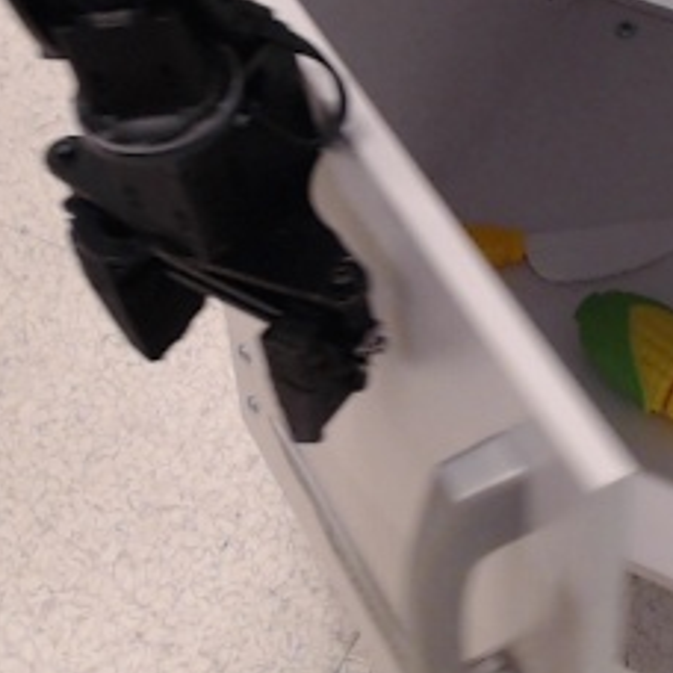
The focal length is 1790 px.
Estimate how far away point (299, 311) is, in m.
0.443
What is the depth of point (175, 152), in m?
0.410
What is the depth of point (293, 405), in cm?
46.3
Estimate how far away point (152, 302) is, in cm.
49.9
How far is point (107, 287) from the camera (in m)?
0.487
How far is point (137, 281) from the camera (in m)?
0.490
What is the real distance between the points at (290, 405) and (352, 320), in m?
0.039
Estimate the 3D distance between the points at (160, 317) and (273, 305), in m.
0.063
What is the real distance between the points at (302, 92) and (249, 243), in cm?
4.0
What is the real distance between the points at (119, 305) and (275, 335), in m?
0.066
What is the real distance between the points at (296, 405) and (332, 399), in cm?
2.0
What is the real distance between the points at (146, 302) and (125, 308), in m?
0.008
